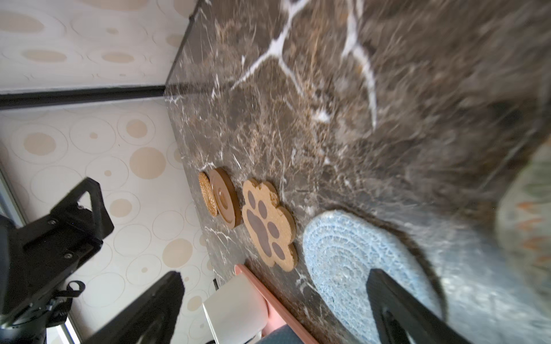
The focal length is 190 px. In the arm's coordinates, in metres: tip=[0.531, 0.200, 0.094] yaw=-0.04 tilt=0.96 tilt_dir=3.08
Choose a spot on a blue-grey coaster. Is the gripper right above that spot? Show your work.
Blue-grey coaster: pixel (347, 247)
Spot straight below the gripper: (355, 223)
Error right in the image ≈ -0.002 m
Error up in the image ≈ -0.023 m
Image right, in the arm's axes = (cos(yaw), sin(yaw)) = (cos(-0.04), sin(-0.04)) = (0.999, -0.040)
Image up, in the arm's axes = (-sin(yaw), cos(yaw)) = (0.040, 0.999)
Move = error right × image right + error up × image up = -0.002 × (0.999, -0.040) + (-0.023) × (0.040, 0.999) = (-0.003, -0.023) m
New position = tip + move = (0.531, 0.200) + (-0.003, -0.023) = (0.528, 0.177) m
Distance to move = √((-0.003)² + (-0.023)²) = 0.023 m
Lined up (within 0.02 m)? 0.023 ≥ 0.02, so no
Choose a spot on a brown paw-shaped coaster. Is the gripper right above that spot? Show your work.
Brown paw-shaped coaster: pixel (268, 220)
Spot straight below the gripper: (355, 223)
Error right in the image ≈ -0.102 m
Error up in the image ≈ -0.065 m
Image right, in the arm's axes = (cos(yaw), sin(yaw)) = (cos(-0.04), sin(-0.04)) = (0.999, -0.040)
Image up, in the arm's axes = (-sin(yaw), cos(yaw)) = (0.040, 0.999)
Move = error right × image right + error up × image up = -0.102 × (0.999, -0.040) + (-0.065) × (0.040, 0.999) = (-0.104, -0.061) m
New position = tip + move = (0.531, 0.200) + (-0.104, -0.061) = (0.427, 0.139) m
Distance to move = √((-0.104)² + (-0.061)²) = 0.121 m
Lined up (within 0.02 m)? 0.121 ≥ 0.02, so no
